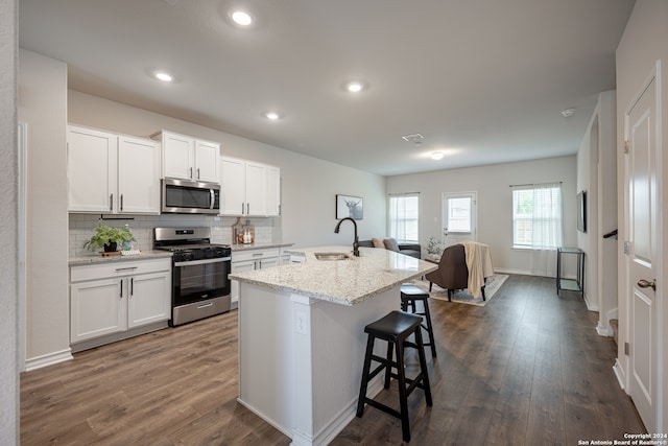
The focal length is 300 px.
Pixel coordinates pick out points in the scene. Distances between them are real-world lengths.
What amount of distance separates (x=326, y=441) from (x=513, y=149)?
5804 mm

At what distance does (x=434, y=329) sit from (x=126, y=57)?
3.97 m

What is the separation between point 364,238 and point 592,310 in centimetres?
472

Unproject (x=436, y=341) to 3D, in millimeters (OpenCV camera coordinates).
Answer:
(1069, 1226, 3076)

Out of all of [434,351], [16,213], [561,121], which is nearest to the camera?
[16,213]

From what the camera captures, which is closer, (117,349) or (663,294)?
(663,294)

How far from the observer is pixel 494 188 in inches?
275

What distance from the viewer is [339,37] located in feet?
7.22

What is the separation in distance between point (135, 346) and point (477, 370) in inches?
126

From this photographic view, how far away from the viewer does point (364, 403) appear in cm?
193

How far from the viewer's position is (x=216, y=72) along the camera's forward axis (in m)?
2.70

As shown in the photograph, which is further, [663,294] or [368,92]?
[368,92]

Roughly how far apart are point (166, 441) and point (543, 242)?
7.15 meters

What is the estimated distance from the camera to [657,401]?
5.15 ft

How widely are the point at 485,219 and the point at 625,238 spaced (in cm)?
523

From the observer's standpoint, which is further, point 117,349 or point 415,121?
point 415,121

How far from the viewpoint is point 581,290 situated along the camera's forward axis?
16.2 feet

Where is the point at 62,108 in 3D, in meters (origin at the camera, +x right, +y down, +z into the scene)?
(-2.37, -1.00, 2.58)

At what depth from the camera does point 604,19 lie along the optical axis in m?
2.02

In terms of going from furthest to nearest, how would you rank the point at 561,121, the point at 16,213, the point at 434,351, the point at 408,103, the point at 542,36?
the point at 561,121 > the point at 408,103 > the point at 434,351 > the point at 542,36 > the point at 16,213

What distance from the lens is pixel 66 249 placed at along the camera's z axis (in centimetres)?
261

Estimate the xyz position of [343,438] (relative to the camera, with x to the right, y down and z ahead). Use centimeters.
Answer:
(6, 123, 170)

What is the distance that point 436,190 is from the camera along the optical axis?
7.76 metres
